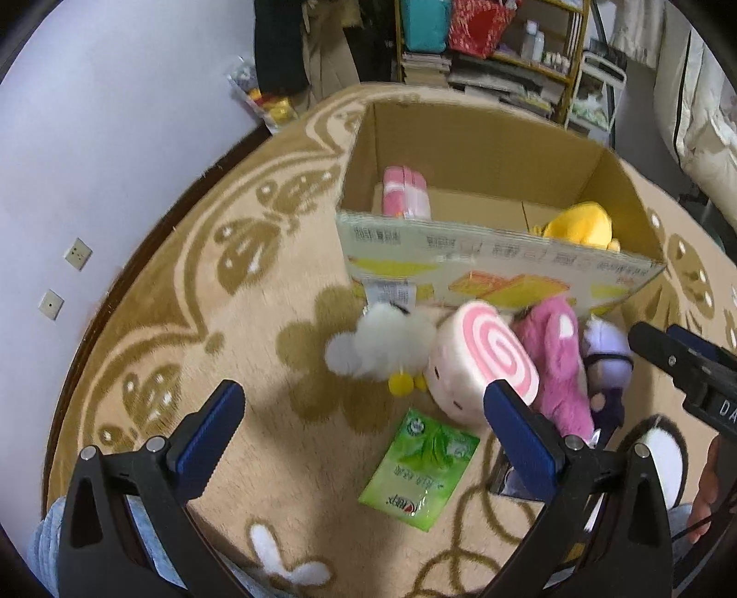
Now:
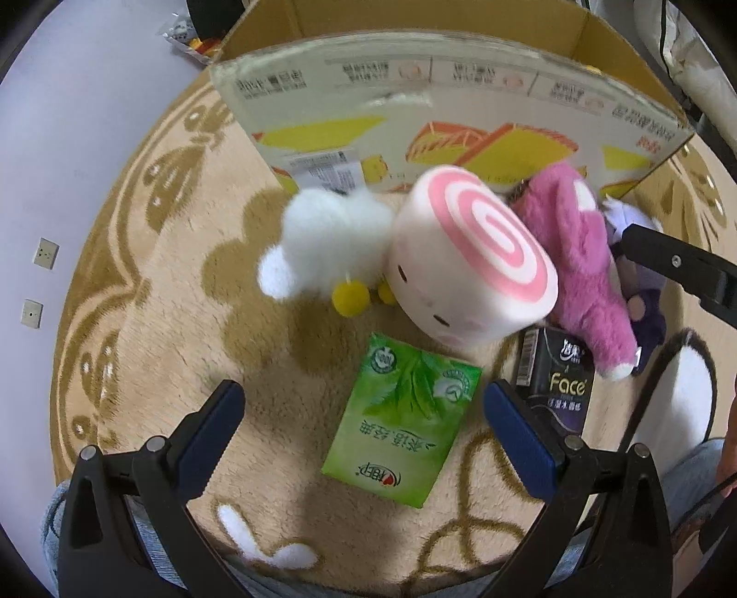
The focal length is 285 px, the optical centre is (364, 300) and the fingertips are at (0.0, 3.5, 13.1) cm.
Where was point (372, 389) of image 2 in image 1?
[406, 446]
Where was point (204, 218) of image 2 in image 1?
[278, 295]
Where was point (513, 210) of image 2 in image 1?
[516, 334]
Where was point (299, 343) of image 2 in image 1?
[351, 409]
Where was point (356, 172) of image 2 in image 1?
[411, 292]
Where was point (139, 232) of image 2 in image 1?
[209, 285]
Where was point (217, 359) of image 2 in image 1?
[283, 411]
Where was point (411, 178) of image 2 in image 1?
[448, 300]
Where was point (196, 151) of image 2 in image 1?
[269, 228]
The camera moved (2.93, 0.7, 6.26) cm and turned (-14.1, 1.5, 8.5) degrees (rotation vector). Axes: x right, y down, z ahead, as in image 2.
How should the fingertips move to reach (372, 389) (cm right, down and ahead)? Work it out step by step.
In image 1: (406, 446)
Lens distortion: too large to triangulate
Depth ≈ 11.9 cm
Right of the camera ≈ 0.3 cm
Down from the camera ≈ 3.9 cm
From the fingertips = (right, down, depth) - fingertips = (0.3, 3.9, 11.9) - (0.0, 3.5, 13.1) = (0.3, 0.4, -1.2) cm
If I closed now, would that point be between the fingertips? yes
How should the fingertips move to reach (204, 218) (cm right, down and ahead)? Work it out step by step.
In image 1: (278, 295)
Lens distortion: too large to triangulate
Depth ≈ 17.9 cm
Right of the camera ≈ -11.8 cm
Down from the camera ≈ -6.0 cm
From the fingertips = (right, down, depth) - fingertips = (-11.8, -6.0, 17.9) - (0.0, 3.5, 13.1) = (-11.8, -9.5, 4.8) cm
If I closed now, would that point be between the fingertips? no
